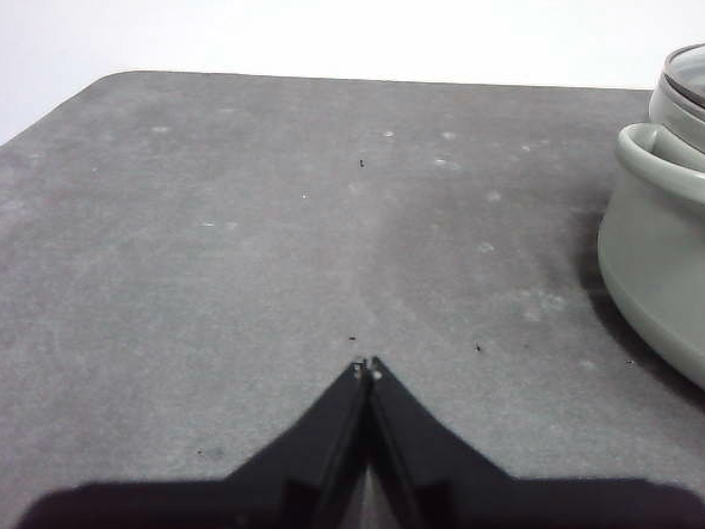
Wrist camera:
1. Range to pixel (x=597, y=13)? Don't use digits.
twenty-eight inches
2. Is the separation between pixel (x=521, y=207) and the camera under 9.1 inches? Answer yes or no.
no
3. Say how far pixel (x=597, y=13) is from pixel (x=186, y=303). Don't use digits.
twenty-six inches
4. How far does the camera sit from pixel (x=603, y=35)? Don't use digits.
twenty-eight inches
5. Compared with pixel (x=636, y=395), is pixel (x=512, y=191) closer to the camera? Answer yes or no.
no
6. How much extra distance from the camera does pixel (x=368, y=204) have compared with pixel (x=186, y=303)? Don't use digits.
four inches
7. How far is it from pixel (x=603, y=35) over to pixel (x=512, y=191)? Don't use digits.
fifteen inches
